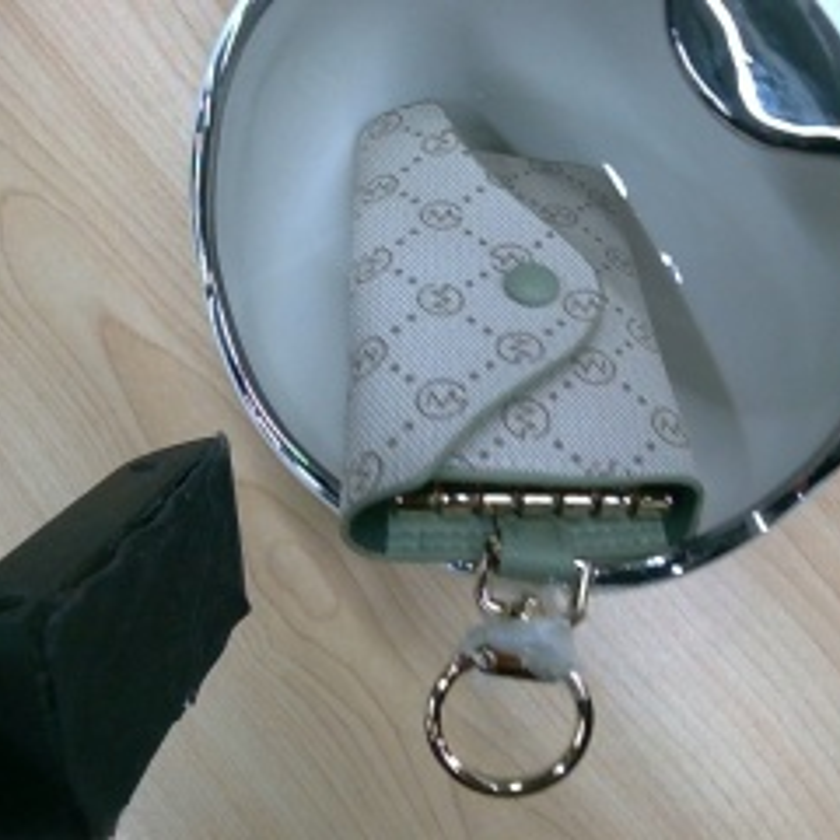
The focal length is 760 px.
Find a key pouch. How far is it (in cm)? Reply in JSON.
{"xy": [512, 418], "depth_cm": 13.0}
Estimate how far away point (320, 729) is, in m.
0.20
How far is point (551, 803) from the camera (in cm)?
21.1
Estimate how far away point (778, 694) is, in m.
0.22
